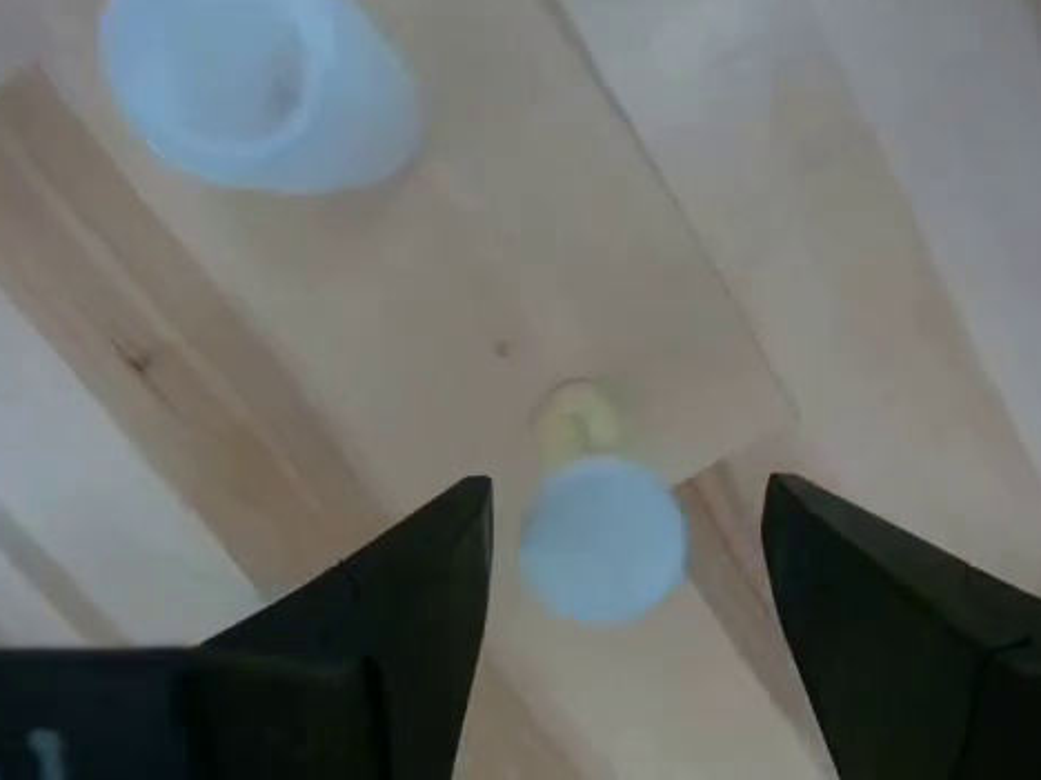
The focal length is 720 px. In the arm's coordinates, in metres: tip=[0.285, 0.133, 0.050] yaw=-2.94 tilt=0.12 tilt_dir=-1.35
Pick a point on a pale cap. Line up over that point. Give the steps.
Pale cap: pixel (601, 536)
Going straight down, the gripper lands at: (632, 512)
Error right in the picture ≈ -0.005 m
Error up in the picture ≈ -0.003 m
Picture right, in the arm's axes = (cos(yaw), sin(yaw)) = (cos(-2.94), sin(-2.94)) = (-0.980, -0.200)
Picture up, in the arm's axes = (-sin(yaw), cos(yaw)) = (0.200, -0.980)
Move = error right * picture right + error up * picture up = -0.005 * (-0.980, -0.200) + (-0.003) * (0.200, -0.980) = (0.004, 0.004) m
Goal = tip + move = (0.285, 0.133) + (0.004, 0.004) = (0.289, 0.137) m
Distance to move = sqrt(0.004^2 + 0.004^2) = 0.006 m
Lined up already (within 0.02 m)? 0.006 < 0.02, so yes
